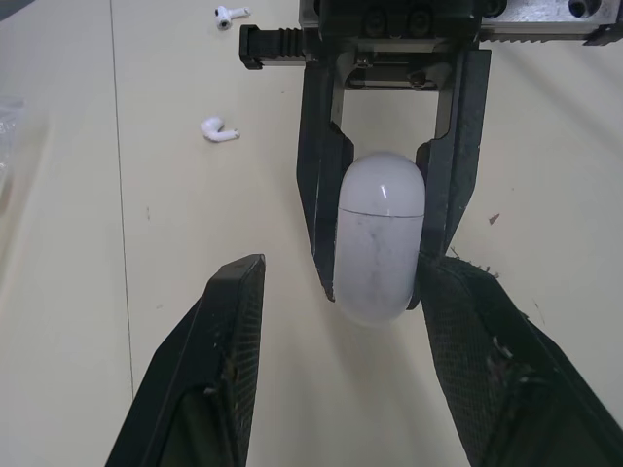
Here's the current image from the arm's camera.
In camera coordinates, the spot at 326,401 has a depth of 16.9cm.
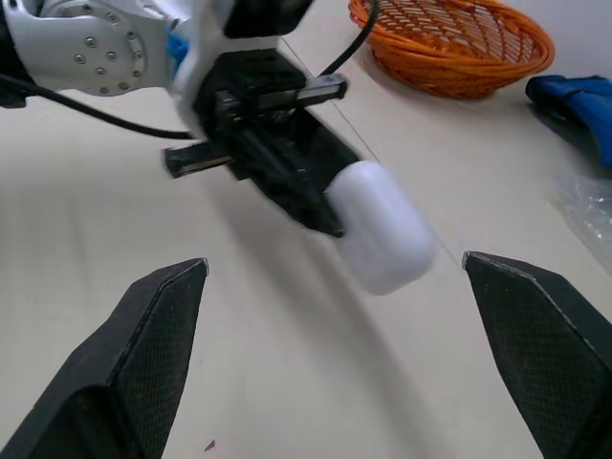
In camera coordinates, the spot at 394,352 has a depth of 25.4cm.
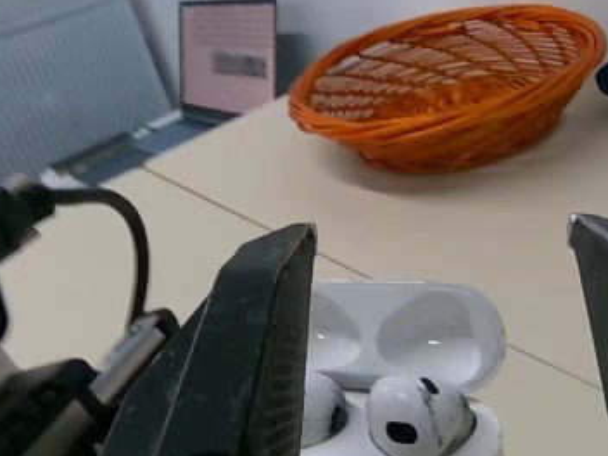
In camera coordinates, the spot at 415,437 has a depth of 14.3cm.
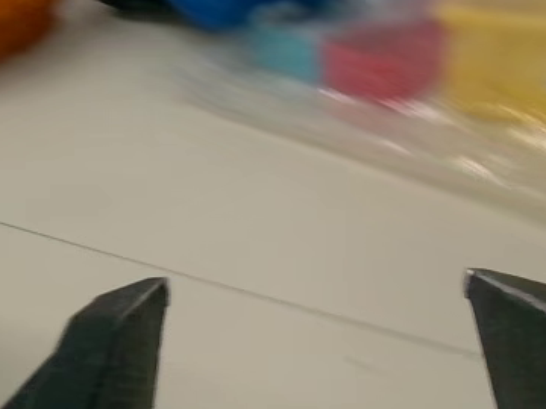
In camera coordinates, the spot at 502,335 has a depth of 8.8cm.
